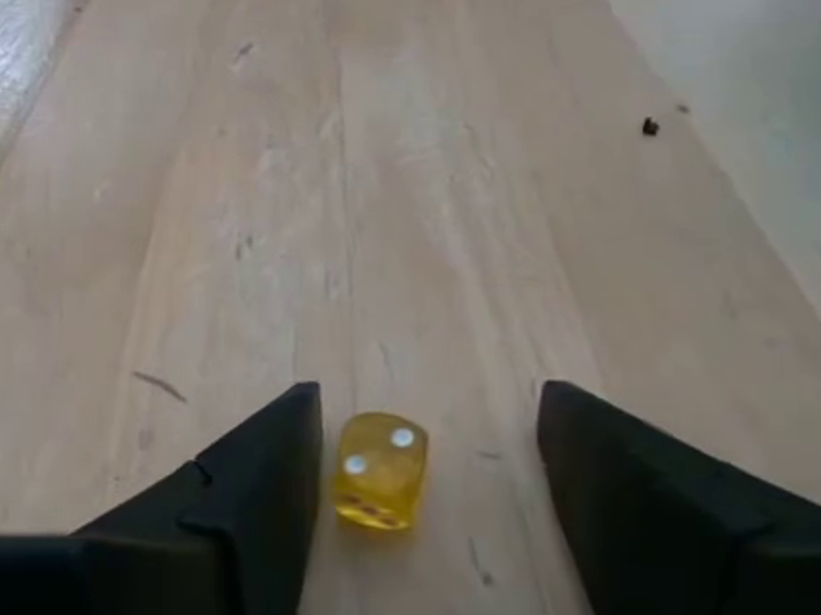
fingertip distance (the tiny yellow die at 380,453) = 16 millimeters
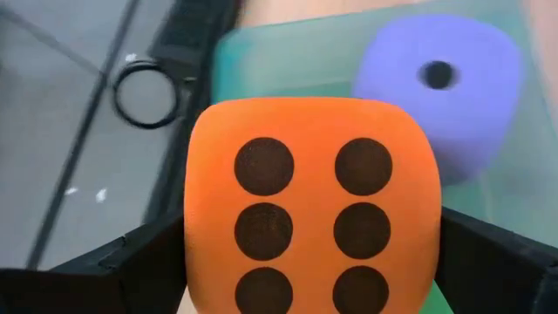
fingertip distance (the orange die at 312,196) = 34 millimeters
